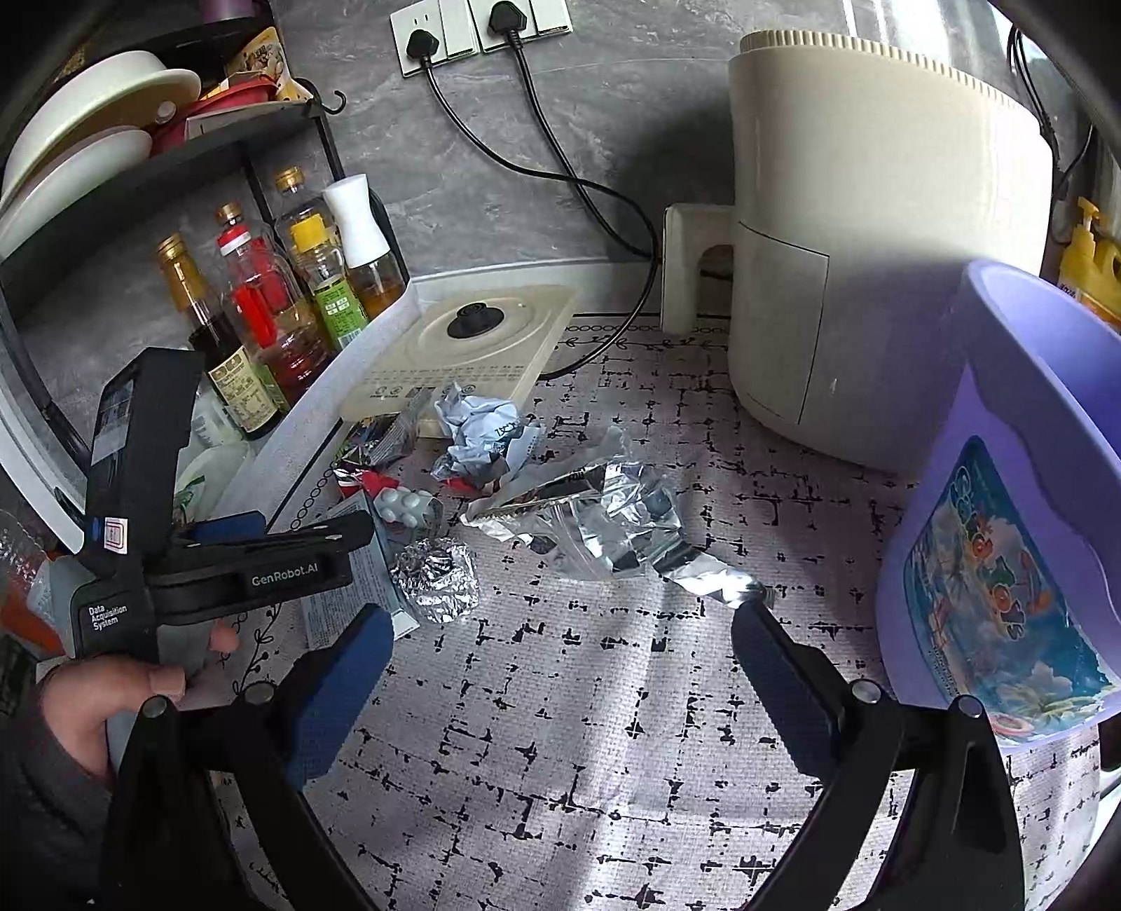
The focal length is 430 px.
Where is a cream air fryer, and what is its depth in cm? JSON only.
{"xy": [842, 355], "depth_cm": 18.5}
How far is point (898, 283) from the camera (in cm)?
13.9
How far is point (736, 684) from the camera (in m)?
0.17
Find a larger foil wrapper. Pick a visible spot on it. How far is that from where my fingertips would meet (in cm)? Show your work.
Where the fingertips would meet: pixel (564, 599), depth: about 12.9 cm
Larger foil wrapper: pixel (434, 574), depth: about 19.7 cm
Ahead = object depth - fingertip depth = 19.7 - 12.9 = 6.8 cm
Right of the fingertips: about -6.2 cm
Down from the fingertips: about 0.8 cm
Total distance = sqrt(ahead^2 + right^2 + down^2) = sqrt(6.8^2 + (-6.2)^2 + 0.8^2) = 9.2 cm
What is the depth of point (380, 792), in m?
0.15
